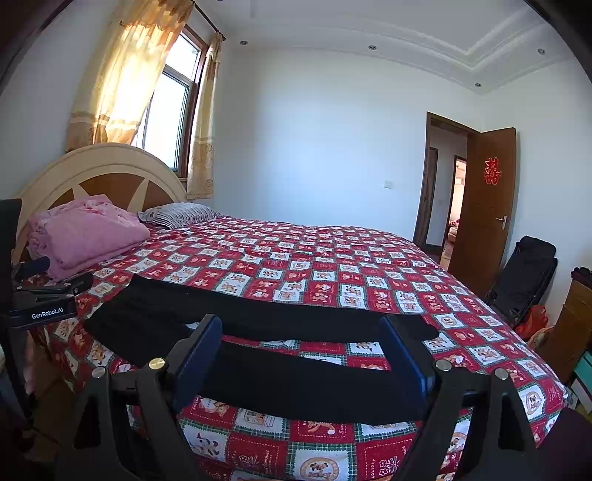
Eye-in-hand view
Camera-to-spot at pixel (182, 280) range (mm)? Just the number.
656

How far from the camera would you say the spot at pixel (443, 256) is (mm)? Just the number.
3878

What is the direct line distance between the spot at pixel (182, 280) and the spot at pixel (337, 332) (mm)? Just the number.
496

How far is the spot at pixel (267, 336) from me, looking through this camera (mm)? Just the number.
463

camera to the spot at pixel (337, 332) distance pls
Use mm. Just the number.
493

